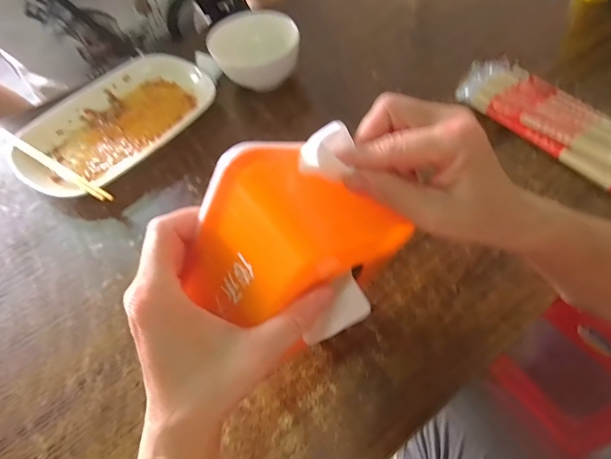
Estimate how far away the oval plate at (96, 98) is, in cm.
47.5
